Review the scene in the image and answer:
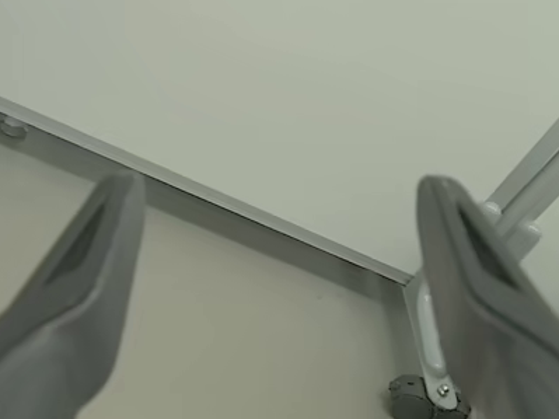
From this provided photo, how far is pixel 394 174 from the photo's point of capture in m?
0.877

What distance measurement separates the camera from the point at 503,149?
2.814 ft

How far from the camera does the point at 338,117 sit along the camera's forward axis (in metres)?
0.825

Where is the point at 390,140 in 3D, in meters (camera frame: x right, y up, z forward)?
(0.136, 0.086, 0.847)

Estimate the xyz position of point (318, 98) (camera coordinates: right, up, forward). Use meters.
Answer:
(0.047, 0.133, 0.810)

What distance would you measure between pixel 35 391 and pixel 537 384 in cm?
5.3

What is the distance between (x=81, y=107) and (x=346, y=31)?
0.325 metres

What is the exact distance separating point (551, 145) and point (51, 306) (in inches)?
33.93

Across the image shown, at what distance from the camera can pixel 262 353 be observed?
83.8 centimetres

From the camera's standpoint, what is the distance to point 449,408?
2.742 ft

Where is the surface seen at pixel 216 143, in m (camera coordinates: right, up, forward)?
(-0.077, 0.083, 0.844)

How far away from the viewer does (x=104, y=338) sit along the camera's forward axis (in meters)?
0.087

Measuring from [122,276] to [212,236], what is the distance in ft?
2.810

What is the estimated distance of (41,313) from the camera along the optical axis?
8.0 centimetres

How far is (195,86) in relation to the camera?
795 mm

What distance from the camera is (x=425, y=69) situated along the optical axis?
2.590 ft

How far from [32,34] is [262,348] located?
1.492 feet

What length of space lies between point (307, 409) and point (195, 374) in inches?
5.56
